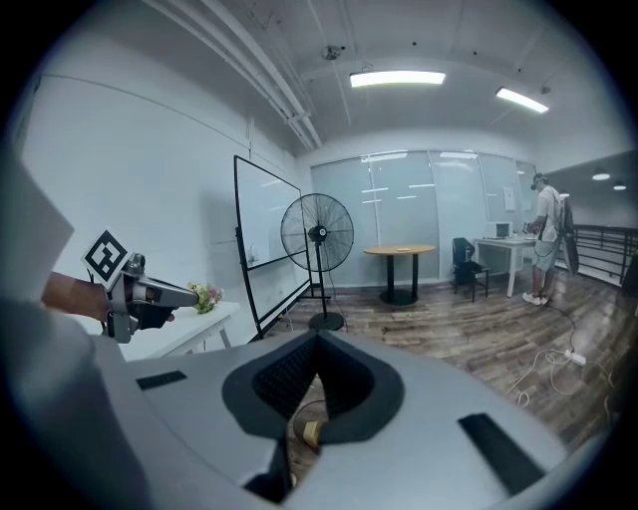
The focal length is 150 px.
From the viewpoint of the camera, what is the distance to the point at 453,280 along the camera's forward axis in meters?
2.285

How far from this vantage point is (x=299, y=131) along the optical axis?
197.0 cm

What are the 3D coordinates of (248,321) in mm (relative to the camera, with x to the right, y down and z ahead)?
(-738, 639, 1366)

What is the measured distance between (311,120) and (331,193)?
1426mm

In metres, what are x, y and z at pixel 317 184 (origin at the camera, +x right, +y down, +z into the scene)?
(-0.084, -1.403, 2.703)

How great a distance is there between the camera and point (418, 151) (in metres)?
2.127

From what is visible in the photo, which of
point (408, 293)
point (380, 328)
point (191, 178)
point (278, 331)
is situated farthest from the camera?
point (408, 293)

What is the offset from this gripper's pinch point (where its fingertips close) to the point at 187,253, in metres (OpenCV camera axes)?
(-0.946, -0.085, 0.756)

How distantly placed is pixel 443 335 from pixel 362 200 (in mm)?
2320

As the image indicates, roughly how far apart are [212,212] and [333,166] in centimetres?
230.6

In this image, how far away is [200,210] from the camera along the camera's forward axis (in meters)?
0.962

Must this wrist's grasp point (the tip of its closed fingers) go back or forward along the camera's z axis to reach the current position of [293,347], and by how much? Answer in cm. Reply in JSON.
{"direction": "back", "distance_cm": 2.4}

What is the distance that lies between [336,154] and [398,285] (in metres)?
2.706

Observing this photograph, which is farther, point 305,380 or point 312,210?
point 312,210

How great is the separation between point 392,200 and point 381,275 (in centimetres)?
137.0

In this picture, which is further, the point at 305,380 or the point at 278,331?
the point at 278,331

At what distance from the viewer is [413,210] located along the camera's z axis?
234.7 cm

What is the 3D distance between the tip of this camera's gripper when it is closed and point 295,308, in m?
2.215

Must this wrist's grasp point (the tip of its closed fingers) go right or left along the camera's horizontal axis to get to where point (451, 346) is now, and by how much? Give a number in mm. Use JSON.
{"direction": "right", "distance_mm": 1123}

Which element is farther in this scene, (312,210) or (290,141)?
(290,141)

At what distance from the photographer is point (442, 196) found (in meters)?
2.158

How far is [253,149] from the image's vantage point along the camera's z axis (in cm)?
153.0

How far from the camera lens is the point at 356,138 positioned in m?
2.365

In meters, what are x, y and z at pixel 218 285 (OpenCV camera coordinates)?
(-0.855, 0.227, 1.096)

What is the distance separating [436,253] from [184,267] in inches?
133.32

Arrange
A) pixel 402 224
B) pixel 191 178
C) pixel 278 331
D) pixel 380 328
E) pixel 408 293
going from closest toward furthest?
pixel 191 178 → pixel 380 328 → pixel 278 331 → pixel 408 293 → pixel 402 224

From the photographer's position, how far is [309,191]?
2.754 metres
